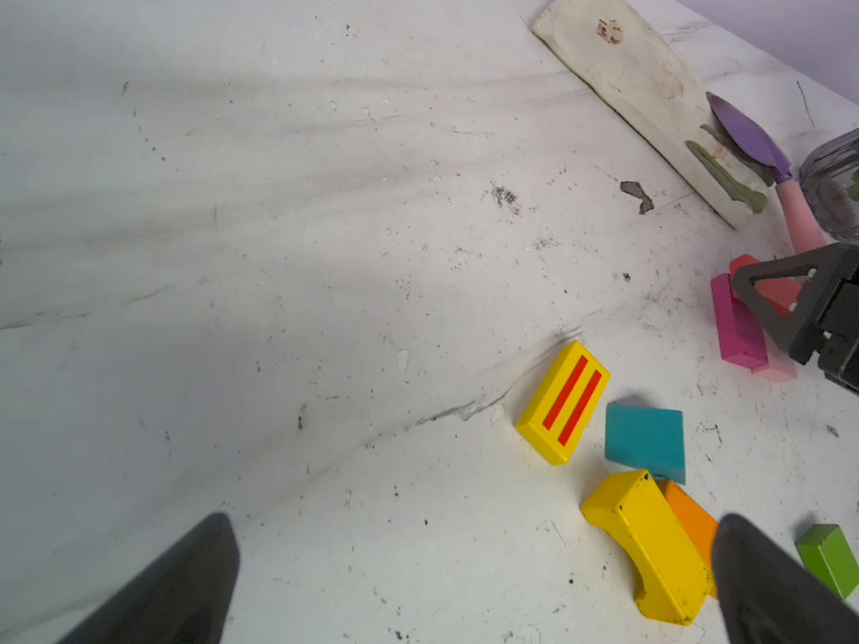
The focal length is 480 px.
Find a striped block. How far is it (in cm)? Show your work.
Location: (559, 412)
Edge pixels: (537, 450), (594, 358)
Size in the image = √((594 - 537)² + (450 - 358)²) = 108 px
Physical size ≈ 5.8 cm
Depth = focal length · physical size / size in the image = 480 · 5.8 / 108 = 25.8 cm
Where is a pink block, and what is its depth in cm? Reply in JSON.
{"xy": [737, 324], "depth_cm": 33.5}
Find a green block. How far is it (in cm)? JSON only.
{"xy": [826, 552], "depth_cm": 28.8}
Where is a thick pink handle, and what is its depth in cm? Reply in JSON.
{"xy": [798, 228], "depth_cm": 41.3}
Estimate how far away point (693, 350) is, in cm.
32.6
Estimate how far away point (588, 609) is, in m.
0.23
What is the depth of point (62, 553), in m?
0.16
